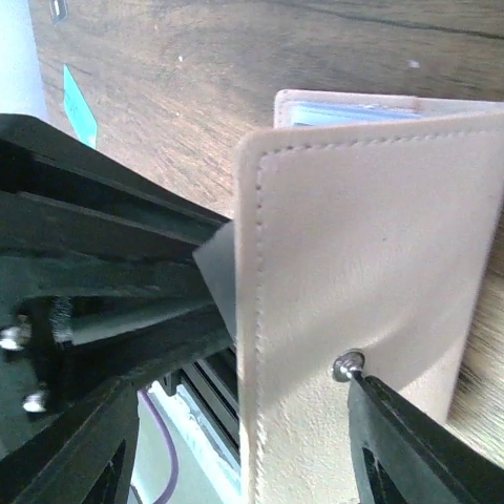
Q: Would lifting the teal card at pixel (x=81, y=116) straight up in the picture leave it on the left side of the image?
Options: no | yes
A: yes
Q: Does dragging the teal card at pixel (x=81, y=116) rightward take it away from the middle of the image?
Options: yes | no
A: no
